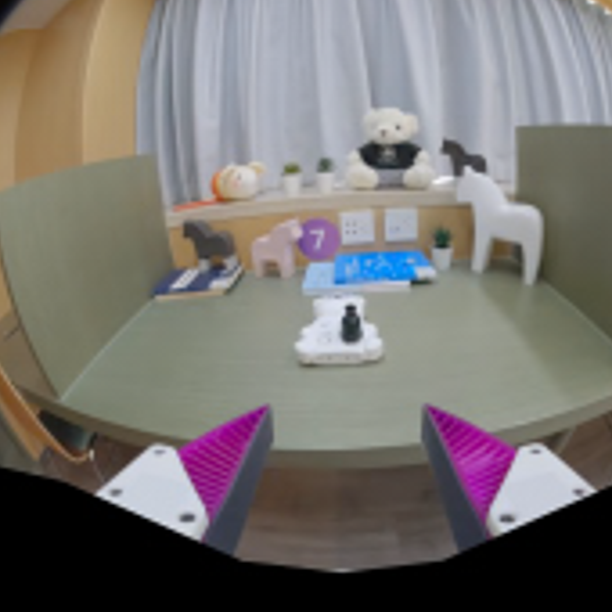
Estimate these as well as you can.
(1) How far into the scene is the surface at column 120, row 203, counting from the camera? Give it in millimetres. A rough figure will do. Say it as you would aloud.
Solution: Six hundred forty-three millimetres
(2) how far away is the white toy horse near column 505, row 228 from the surface at column 304, row 293
Give it in millimetres. A rough figure will do. Say it as you would aloud.
Solution: Four hundred ninety-nine millimetres
(3) Does the photo show a purple sign?
Solution: Yes
(4) What distance separates the surface at column 127, row 63 from the camera? Give it in millimetres. A rough figure will do. Say it as you would aloud.
Solution: Eight hundred thirty-eight millimetres
